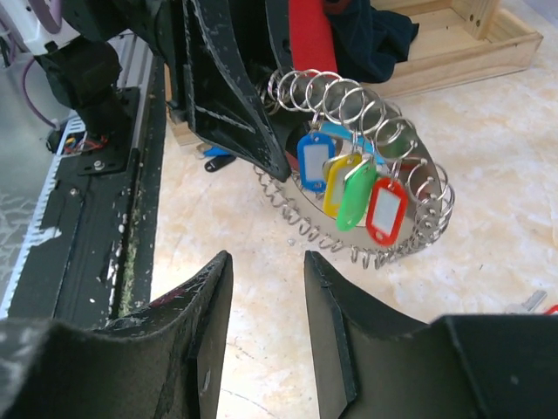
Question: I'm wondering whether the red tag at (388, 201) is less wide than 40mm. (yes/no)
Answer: yes

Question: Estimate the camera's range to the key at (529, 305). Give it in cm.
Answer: 33.4cm

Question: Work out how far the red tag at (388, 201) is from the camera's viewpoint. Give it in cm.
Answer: 18.6cm

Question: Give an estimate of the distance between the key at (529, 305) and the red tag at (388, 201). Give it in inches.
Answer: 10.2in

